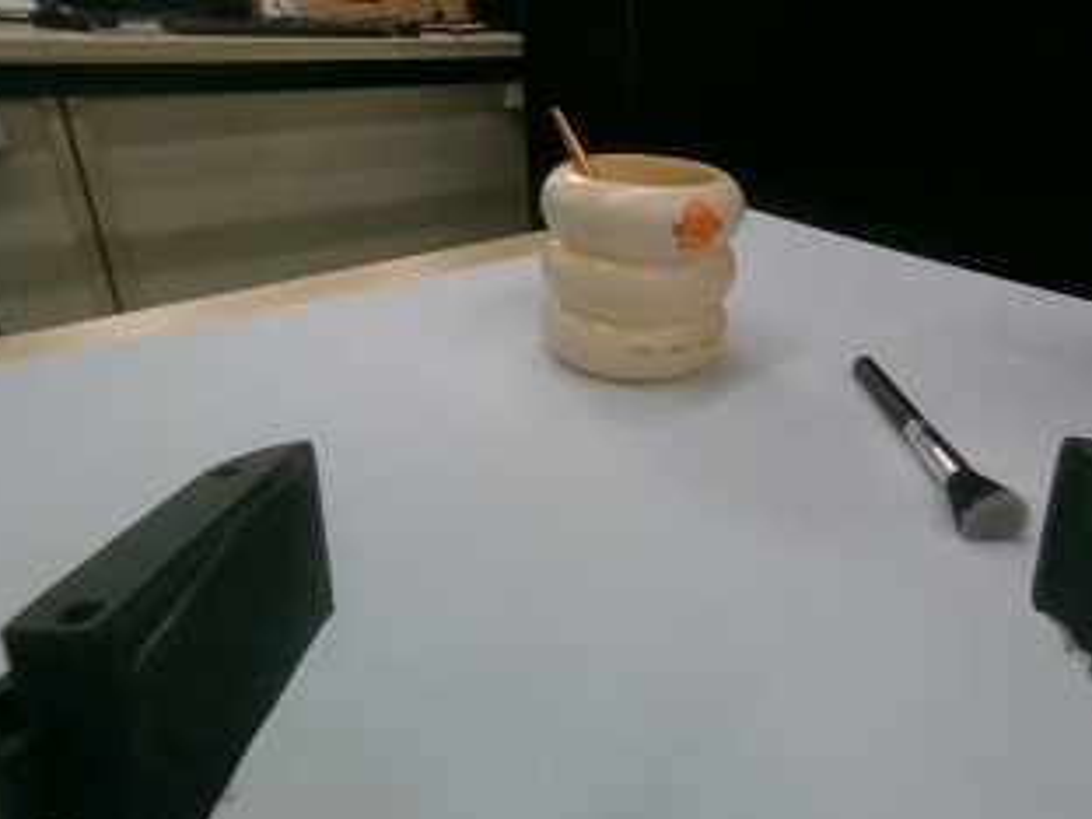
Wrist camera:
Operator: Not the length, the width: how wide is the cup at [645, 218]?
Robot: around 94 millimeters
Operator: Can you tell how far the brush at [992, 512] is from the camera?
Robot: around 286 millimeters
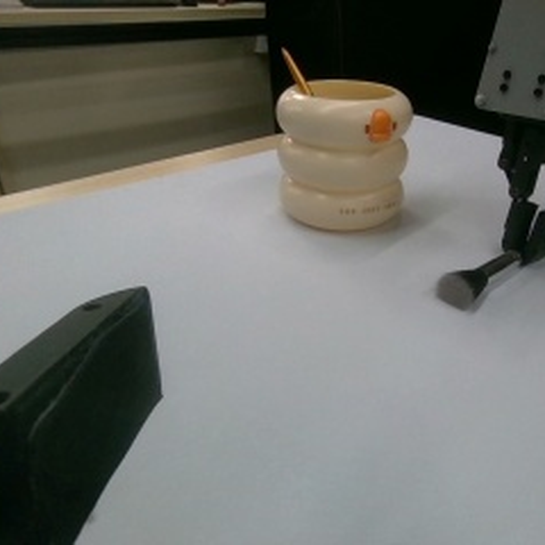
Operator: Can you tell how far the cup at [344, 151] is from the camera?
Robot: around 350 millimeters
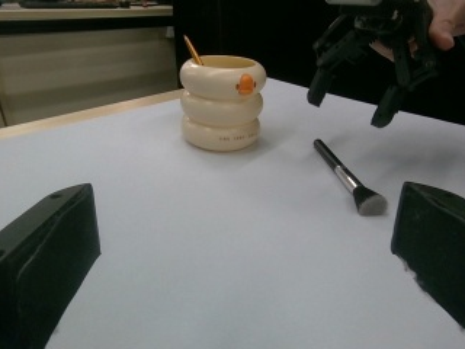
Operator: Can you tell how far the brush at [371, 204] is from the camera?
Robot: around 283 millimeters
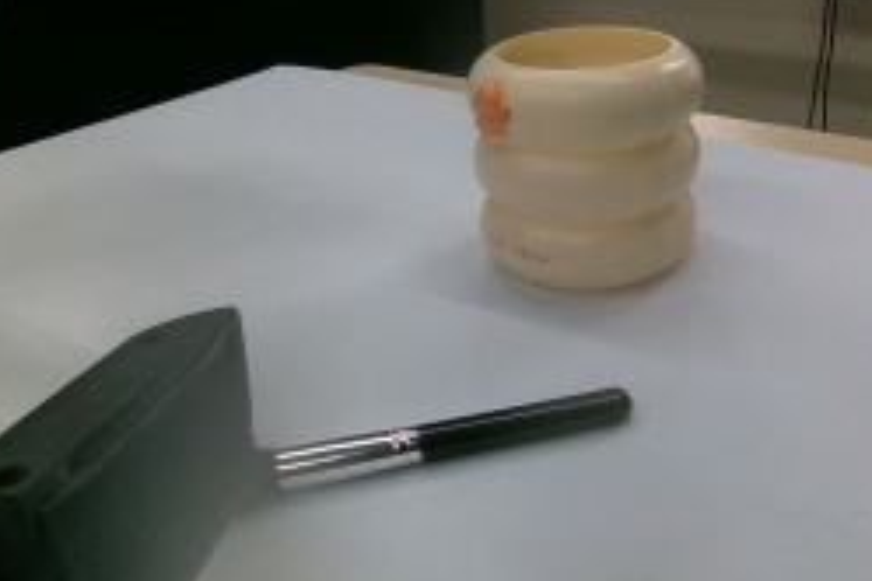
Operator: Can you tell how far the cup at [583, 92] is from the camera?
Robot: around 295 millimeters
